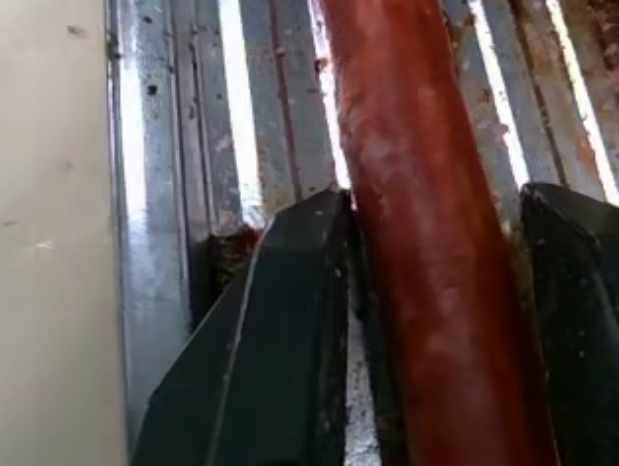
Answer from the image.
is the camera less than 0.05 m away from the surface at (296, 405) No
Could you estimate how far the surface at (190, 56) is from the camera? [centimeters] 12.0
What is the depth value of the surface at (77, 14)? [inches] 5.1
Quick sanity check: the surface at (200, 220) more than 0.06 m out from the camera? Yes
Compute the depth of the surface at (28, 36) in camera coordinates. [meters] 0.129
